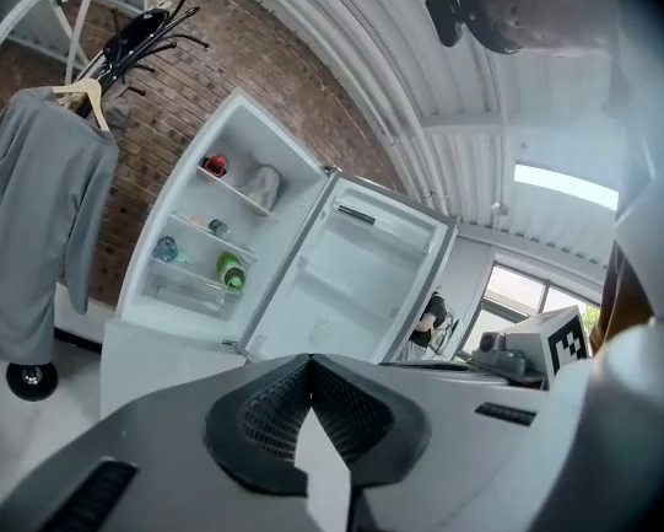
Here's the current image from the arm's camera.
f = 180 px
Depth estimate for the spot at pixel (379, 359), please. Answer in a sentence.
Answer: Its depth is about 0.559 meters.
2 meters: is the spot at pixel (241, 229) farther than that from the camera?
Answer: No
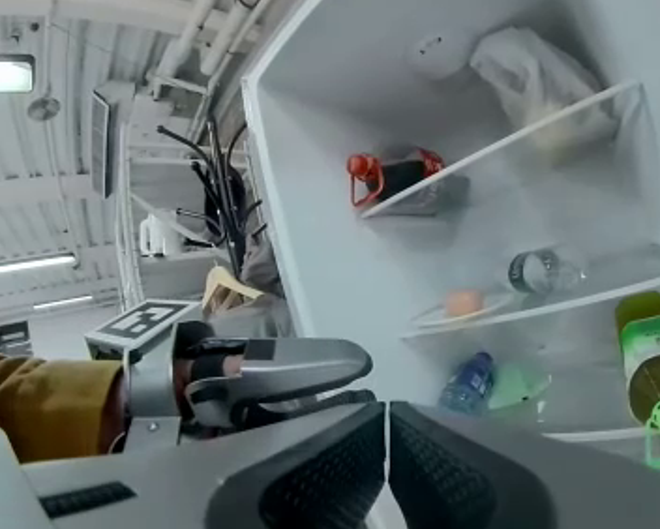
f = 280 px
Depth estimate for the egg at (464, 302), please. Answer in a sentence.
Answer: Its depth is about 0.360 meters.
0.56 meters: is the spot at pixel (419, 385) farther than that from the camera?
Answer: No
